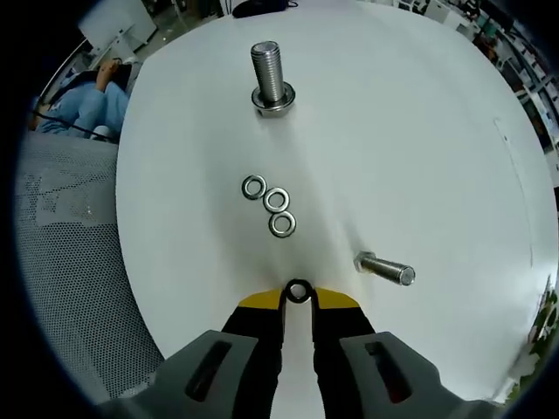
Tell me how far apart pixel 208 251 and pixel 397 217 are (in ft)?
0.489

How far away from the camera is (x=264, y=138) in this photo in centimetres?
14.3

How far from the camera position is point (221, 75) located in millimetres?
162

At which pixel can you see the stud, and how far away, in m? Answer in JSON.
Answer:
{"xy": [270, 77], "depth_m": 0.106}

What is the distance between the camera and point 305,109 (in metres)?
0.146

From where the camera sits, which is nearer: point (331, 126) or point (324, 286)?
point (324, 286)

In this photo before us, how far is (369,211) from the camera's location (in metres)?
0.129

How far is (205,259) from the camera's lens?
0.420 ft

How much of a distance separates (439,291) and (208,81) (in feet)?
1.068

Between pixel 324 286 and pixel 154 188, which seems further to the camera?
pixel 154 188

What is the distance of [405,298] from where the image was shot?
0.379ft

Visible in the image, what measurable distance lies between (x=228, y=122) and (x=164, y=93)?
139mm

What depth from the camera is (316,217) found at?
0.130 m

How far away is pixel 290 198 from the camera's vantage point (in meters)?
0.133

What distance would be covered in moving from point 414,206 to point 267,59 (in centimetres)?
15.4

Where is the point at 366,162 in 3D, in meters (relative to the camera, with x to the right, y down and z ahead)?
(0.058, -0.036, 0.135)

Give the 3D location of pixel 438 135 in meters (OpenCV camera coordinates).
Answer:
(0.151, -0.076, 0.138)
